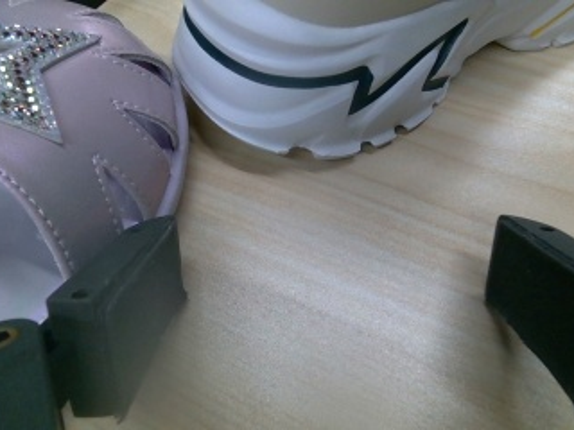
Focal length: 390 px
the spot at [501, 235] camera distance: 0.083m
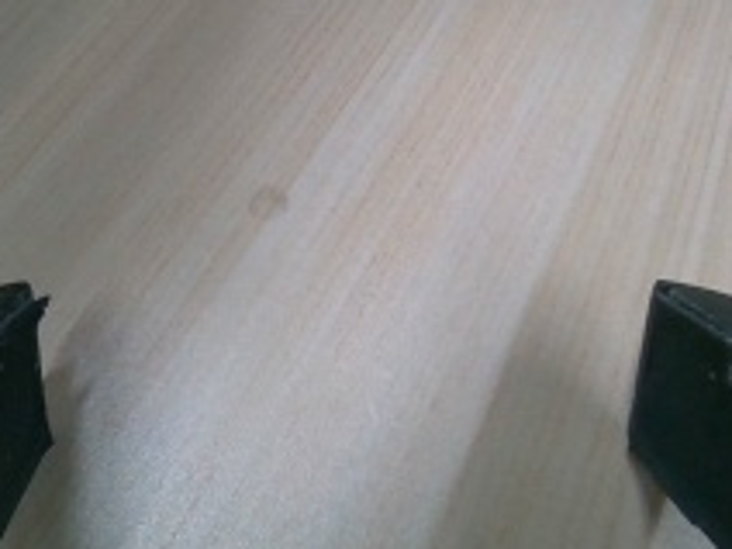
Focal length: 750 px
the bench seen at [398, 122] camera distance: 0.132m
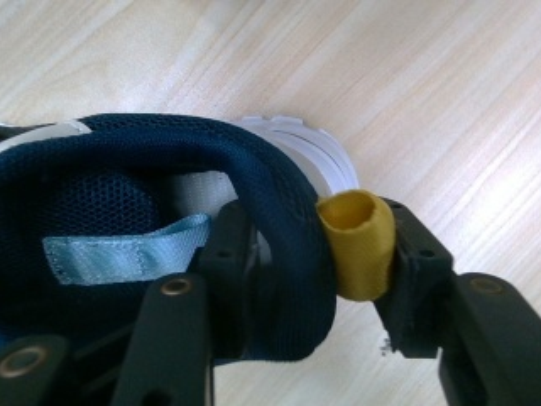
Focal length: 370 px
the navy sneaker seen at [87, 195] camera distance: 0.091m
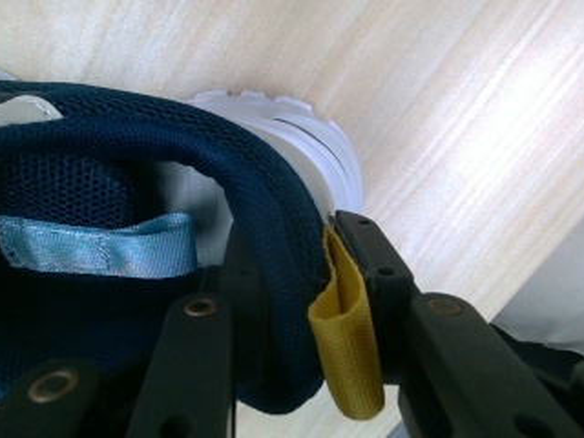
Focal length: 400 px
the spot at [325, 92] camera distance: 0.164m
